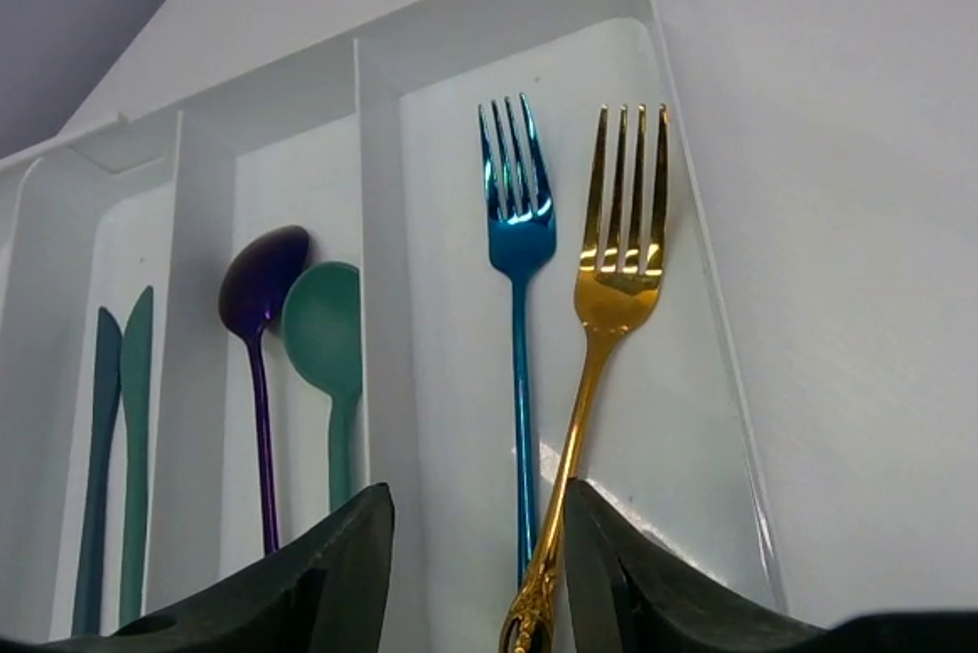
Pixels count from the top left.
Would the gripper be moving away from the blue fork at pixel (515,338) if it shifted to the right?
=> no
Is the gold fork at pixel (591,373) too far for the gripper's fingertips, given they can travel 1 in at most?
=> yes
